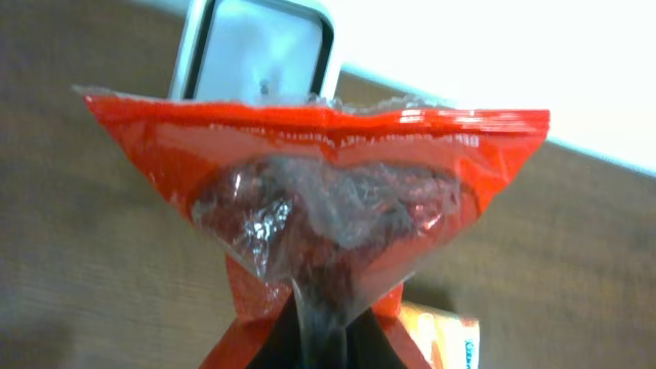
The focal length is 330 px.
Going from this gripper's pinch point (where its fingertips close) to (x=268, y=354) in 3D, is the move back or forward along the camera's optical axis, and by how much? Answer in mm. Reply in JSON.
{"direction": "back", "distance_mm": 36}

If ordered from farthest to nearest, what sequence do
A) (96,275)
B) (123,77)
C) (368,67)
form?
(368,67)
(123,77)
(96,275)

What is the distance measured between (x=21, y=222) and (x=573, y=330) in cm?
41.5

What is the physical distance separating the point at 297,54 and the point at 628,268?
13.43 inches

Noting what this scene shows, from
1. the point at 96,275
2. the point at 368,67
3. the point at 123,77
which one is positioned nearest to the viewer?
the point at 96,275

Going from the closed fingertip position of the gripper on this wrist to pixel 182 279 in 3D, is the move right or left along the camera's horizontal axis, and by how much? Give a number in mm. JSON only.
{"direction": "left", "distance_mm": 96}

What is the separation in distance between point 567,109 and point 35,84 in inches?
16.87

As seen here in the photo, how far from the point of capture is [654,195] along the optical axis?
32.4cm

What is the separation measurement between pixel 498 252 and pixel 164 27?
33.1cm

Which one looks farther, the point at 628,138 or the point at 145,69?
the point at 628,138

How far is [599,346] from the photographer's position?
0.270 metres

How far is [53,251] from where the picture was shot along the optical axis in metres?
0.213

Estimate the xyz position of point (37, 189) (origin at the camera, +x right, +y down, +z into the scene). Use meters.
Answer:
(-0.192, 0.004, 0.220)

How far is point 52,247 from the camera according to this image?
21.3 centimetres

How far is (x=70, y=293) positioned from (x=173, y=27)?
0.690 feet

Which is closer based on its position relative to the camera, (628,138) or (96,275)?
(96,275)

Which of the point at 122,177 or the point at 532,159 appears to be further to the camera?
the point at 532,159

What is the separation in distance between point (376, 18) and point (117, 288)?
0.270 m

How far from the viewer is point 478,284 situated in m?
0.263

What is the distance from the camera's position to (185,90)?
18.7 centimetres

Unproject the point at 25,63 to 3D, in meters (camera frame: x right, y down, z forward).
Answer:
(-0.218, -0.088, 0.240)

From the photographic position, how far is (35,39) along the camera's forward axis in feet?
0.805

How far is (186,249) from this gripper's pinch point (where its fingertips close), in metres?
0.164

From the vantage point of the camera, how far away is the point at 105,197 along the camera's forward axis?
227 mm

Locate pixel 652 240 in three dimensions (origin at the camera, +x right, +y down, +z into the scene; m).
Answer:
(0.306, 0.053, 0.309)

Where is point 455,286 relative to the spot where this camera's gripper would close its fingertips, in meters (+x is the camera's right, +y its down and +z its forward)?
(0.102, 0.046, 0.165)

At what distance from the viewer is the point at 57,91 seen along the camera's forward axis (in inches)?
9.41
